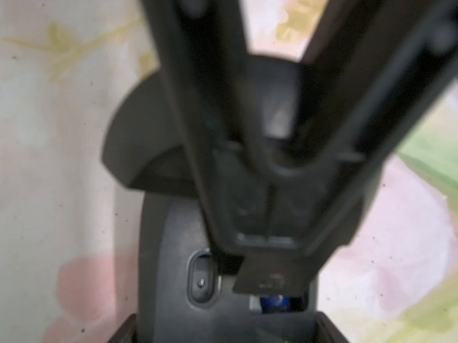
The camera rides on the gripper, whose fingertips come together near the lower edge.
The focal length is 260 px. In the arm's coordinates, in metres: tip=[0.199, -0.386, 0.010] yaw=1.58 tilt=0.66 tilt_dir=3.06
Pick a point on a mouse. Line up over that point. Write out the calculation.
Mouse: pixel (221, 331)
Where the gripper would land: (226, 327)
Error right in the picture ≈ -0.004 m
Error up in the picture ≈ 0.007 m
Picture right, in the arm's axes = (cos(yaw), sin(yaw)) = (cos(1.58), sin(1.58)) = (-0.009, 1.000)
Picture up, in the arm's axes = (-sin(yaw), cos(yaw)) = (-1.000, -0.009)
Move = error right × picture right + error up × picture up = -0.004 × (-0.009, 1.000) + 0.007 × (-1.000, -0.009) = (-0.007, -0.004) m
Target = tip + move = (0.199, -0.386) + (-0.007, -0.004) = (0.192, -0.390) m
Distance to move = √((-0.007)² + (-0.004)²) = 0.008 m
Lined up to begin with (within 0.02 m)? 0.008 < 0.02, so yes
